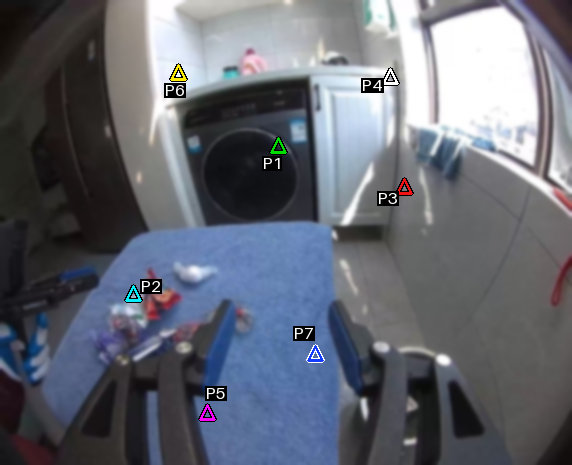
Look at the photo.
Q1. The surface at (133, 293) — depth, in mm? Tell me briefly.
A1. The surface at (133, 293) sits about 405 millimeters away.

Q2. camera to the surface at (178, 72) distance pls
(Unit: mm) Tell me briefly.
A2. Depth: 847 millimeters.

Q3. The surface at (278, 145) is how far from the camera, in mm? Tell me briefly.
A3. The depth is 896 millimeters.

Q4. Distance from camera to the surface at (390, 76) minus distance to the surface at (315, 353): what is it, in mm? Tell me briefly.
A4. That's about 389 millimeters.

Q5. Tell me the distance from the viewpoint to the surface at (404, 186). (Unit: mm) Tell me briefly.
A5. Around 890 millimeters.

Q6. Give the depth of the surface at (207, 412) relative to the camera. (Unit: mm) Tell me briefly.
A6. 215 millimeters.

